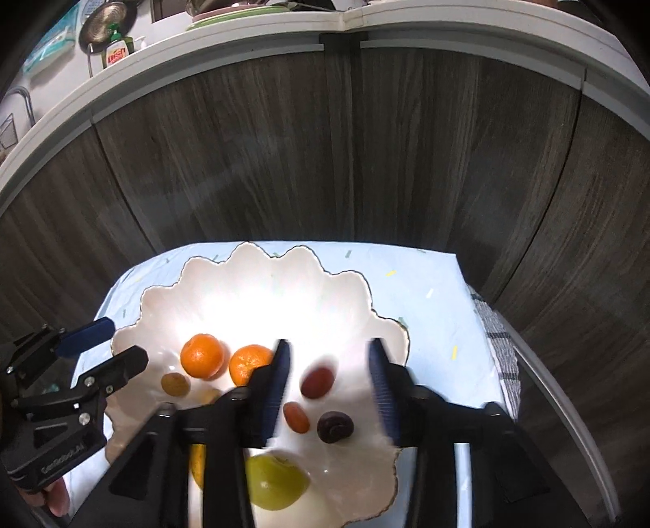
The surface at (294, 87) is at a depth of 32.7 centimetres.
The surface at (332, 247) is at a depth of 33.6 centimetres.
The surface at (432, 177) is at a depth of 31.9 centimetres.
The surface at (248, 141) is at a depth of 36.3 centimetres.
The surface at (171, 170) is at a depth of 32.3 centimetres.
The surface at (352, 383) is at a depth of 20.4 centimetres.
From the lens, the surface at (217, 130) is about 32.2 centimetres away.
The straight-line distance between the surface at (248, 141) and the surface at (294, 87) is 12.4 centimetres.
